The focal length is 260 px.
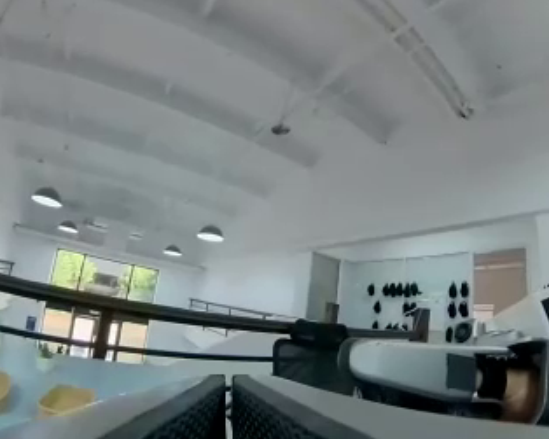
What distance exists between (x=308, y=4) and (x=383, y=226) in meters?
2.69

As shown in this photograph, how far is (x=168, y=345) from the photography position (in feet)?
20.27

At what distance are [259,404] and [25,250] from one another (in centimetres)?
748.1

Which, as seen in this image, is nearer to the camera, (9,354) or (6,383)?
(6,383)

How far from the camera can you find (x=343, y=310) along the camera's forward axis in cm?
532.0

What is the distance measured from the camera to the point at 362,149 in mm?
4070

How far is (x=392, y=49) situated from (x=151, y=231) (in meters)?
6.20

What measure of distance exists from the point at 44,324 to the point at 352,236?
22.455 feet

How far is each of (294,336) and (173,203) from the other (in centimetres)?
527.1

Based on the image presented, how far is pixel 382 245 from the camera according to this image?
14.798 ft

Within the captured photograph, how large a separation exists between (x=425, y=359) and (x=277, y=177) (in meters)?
5.15

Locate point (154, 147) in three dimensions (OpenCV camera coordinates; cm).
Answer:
(-210.5, -133.7, 437.8)

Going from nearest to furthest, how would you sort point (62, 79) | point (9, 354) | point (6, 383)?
point (6, 383)
point (9, 354)
point (62, 79)

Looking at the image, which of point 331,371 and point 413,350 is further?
point 331,371

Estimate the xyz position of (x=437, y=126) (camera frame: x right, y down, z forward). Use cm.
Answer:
(215.1, -121.5, 325.0)

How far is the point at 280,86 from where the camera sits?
3.20 m

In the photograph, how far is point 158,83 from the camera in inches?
126.58

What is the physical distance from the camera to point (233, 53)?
2447mm

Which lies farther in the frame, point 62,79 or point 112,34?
point 62,79

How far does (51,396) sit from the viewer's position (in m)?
0.39

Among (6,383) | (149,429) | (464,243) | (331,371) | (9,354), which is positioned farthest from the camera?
(464,243)

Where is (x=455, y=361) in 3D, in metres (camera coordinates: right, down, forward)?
(0.113, 0.081, 0.137)

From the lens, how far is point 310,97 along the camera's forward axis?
297.7 cm
